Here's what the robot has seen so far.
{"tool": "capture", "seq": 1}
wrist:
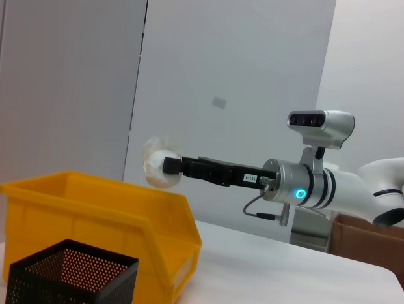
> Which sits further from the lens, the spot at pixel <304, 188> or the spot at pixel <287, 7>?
The spot at pixel <287, 7>, it's more distant.
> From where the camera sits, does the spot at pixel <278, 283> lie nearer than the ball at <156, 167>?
no
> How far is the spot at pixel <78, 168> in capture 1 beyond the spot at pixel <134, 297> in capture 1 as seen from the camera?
Around 31.9 cm, I think.
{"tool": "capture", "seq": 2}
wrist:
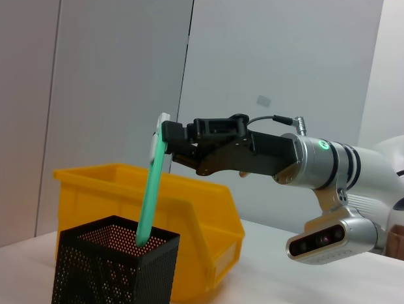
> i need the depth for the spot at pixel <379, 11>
79.5 cm or so.
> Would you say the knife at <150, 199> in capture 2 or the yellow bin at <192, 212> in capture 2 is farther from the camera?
The yellow bin lies farther out.
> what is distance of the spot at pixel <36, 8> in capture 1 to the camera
57.2 cm, roughly.
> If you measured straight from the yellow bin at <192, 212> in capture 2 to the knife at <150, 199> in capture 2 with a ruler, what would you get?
Estimated: 9.0 cm.
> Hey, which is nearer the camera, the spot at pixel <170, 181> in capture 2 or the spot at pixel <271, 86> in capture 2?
It looks like the spot at pixel <170, 181> in capture 2 is nearer.
